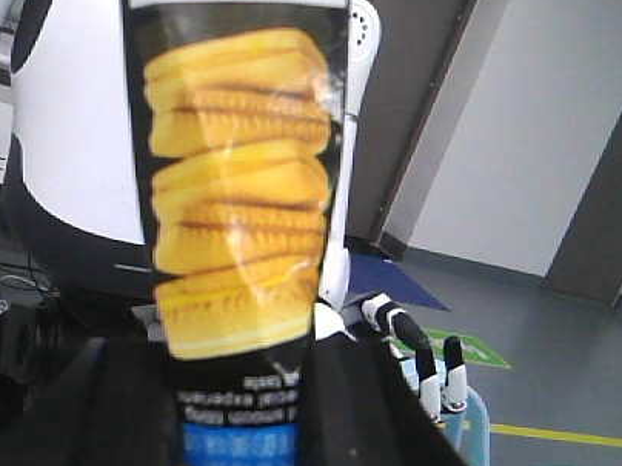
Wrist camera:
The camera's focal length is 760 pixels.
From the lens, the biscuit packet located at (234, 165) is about 9cm away.
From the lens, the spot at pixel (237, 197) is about 9cm away.
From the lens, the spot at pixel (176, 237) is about 9cm away.
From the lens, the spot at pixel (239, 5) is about 8cm away.
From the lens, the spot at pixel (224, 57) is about 8cm away.
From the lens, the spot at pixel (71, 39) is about 70cm away.
